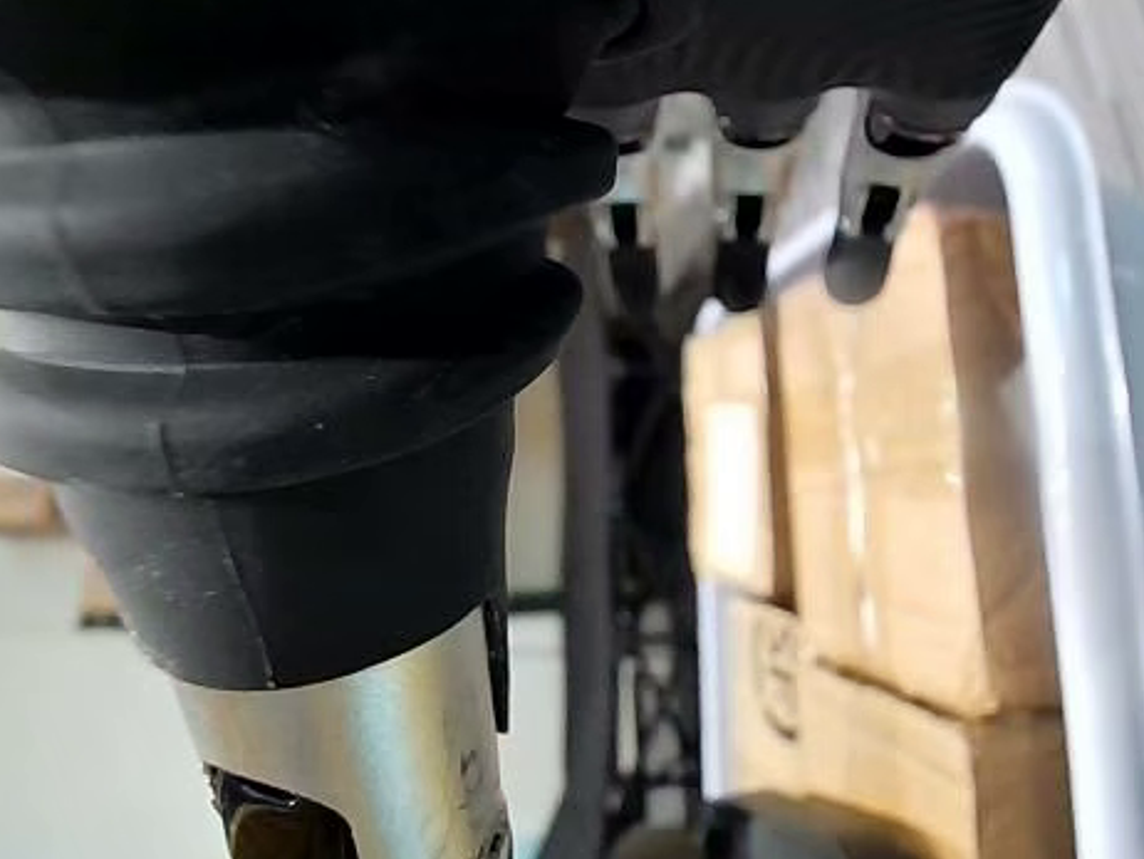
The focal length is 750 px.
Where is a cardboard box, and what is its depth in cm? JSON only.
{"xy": [981, 788], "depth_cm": 28.7}
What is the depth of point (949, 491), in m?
0.31
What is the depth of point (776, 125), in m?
0.11
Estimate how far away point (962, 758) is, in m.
0.29
